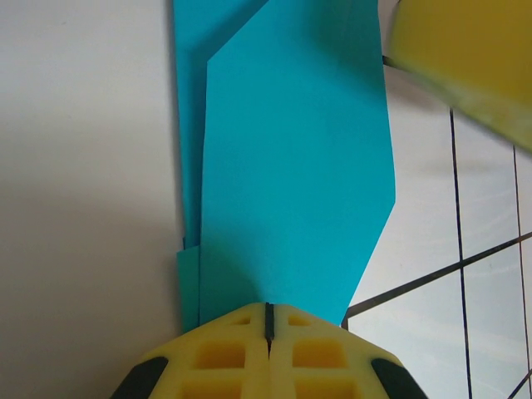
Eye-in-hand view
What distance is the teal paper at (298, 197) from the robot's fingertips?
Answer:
39mm
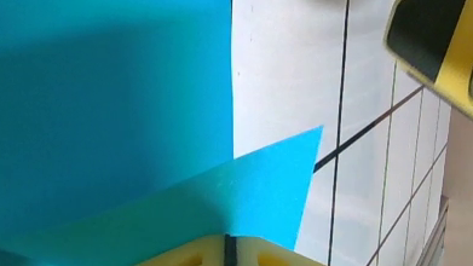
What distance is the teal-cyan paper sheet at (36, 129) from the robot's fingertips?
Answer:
45mm
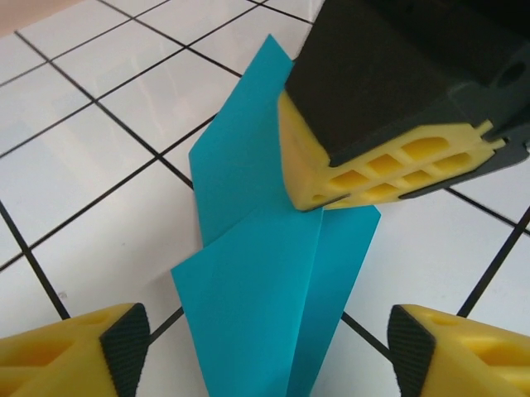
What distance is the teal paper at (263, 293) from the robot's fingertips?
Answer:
26mm
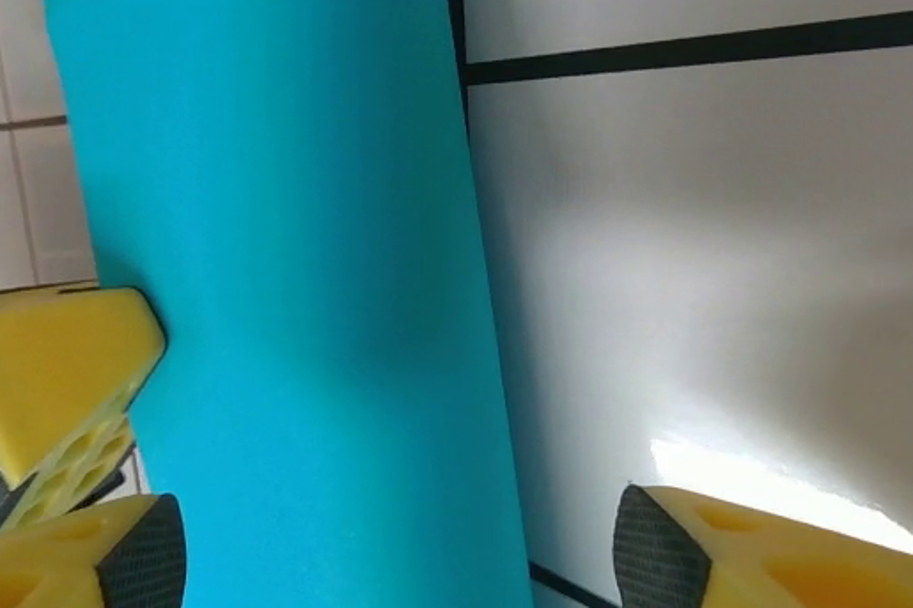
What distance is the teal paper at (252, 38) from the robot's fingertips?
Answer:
79mm
